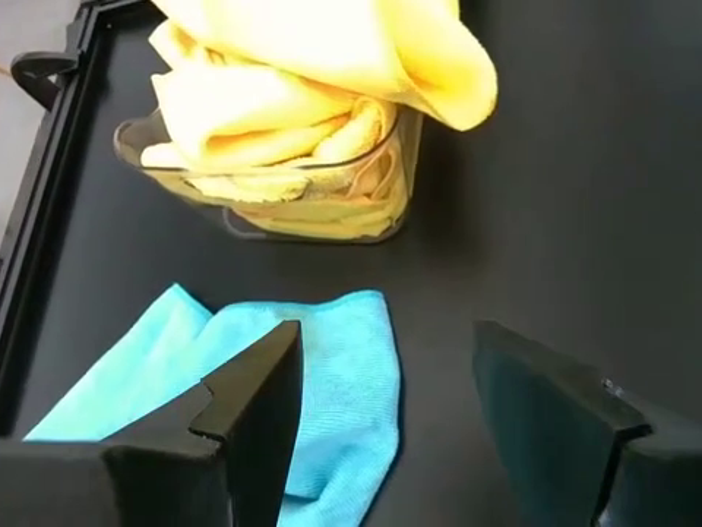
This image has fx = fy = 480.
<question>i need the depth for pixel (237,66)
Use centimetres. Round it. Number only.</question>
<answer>24</answer>
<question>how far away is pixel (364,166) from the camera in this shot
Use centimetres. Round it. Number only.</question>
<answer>24</answer>
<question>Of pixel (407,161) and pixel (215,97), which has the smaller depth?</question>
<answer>pixel (215,97)</answer>
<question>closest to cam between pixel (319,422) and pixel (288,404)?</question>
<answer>pixel (288,404)</answer>
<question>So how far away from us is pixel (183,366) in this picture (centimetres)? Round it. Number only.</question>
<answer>29</answer>
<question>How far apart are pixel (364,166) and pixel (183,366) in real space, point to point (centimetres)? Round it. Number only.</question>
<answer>17</answer>
